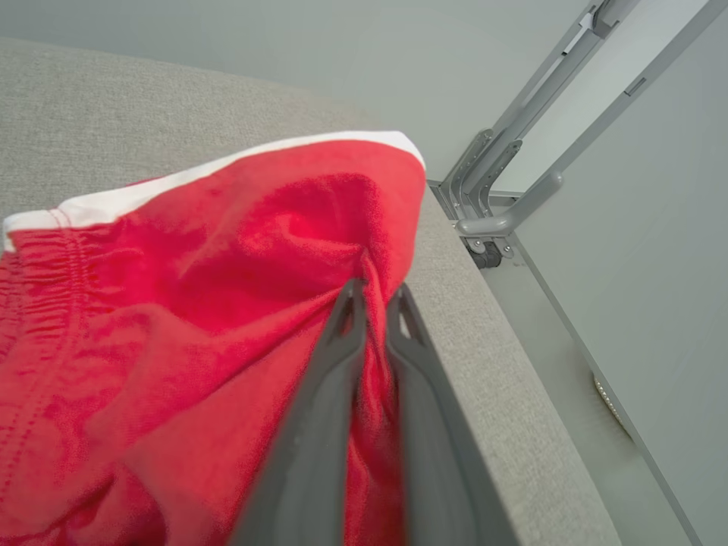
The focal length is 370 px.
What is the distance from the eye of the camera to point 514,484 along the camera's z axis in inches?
7.17

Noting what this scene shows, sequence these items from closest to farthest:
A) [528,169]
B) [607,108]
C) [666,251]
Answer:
[666,251], [607,108], [528,169]

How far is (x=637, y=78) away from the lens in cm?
63.4

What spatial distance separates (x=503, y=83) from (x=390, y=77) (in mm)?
241

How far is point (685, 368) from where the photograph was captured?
50.0 cm

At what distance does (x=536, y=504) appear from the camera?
0.594ft

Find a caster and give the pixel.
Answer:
[488,259]

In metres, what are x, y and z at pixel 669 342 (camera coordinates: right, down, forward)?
(0.455, 0.104, 0.523)

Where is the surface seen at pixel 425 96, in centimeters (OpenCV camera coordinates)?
(11.3, -32.7, 67.2)

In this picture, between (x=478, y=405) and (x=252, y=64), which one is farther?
(x=252, y=64)

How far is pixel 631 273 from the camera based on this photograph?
58.0cm

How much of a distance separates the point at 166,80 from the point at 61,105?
7.8 cm

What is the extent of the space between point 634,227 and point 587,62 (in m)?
0.365

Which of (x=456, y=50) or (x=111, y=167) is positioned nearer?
(x=111, y=167)

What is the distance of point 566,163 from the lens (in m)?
0.733

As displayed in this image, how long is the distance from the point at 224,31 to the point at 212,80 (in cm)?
28.4

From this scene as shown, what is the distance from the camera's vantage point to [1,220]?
15.3cm

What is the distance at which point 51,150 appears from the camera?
0.602 feet
